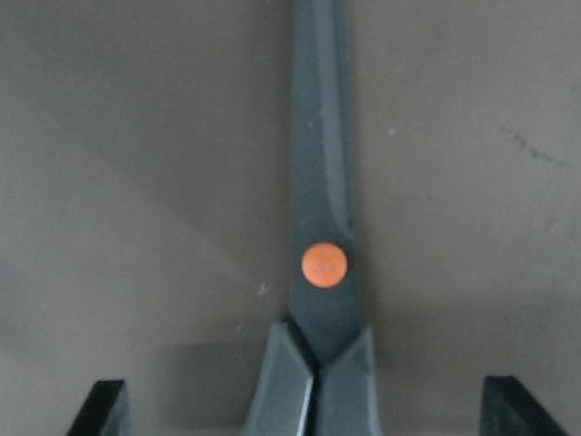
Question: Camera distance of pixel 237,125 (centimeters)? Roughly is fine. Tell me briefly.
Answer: The z-distance from the camera to pixel 237,125 is 14 cm.

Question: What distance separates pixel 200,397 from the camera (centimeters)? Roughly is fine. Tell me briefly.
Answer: From the lens, pixel 200,397 is about 15 cm away.

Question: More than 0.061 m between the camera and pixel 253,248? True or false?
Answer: True

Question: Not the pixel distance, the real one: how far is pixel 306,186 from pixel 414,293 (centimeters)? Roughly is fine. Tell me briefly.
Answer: The Euclidean distance from pixel 306,186 to pixel 414,293 measures 4 cm.

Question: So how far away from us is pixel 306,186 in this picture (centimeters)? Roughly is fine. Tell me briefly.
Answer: The camera sees pixel 306,186 at a depth of 14 cm.

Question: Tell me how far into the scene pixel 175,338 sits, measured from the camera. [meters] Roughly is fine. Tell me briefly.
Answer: From the viewpoint of this photo, pixel 175,338 is 0.15 m away.

